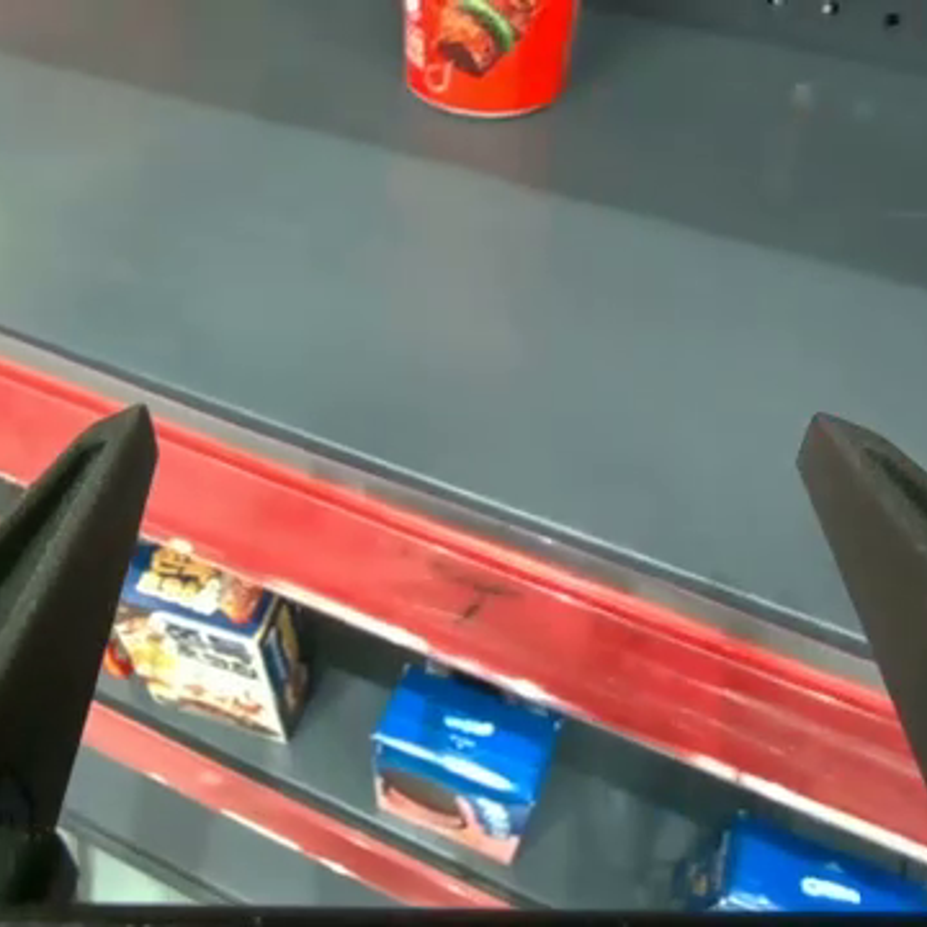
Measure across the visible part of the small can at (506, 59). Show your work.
Actual span ~ 6.1 cm
Edges: (405, 59), (567, 59)
Span in pixels = 567 - 405 = 162 px
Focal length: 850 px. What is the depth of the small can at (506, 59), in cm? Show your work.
Depth = focal length * actual span / span in pixels = 850 * 6.1 / 162 = 32.0 cm
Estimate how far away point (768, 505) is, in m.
0.211
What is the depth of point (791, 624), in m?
0.194
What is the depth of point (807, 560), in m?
0.202
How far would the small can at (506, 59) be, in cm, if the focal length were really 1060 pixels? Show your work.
Depth = focal length * actual span / span in pixels = 1060 * 6.1 / 162 = 39.9 cm
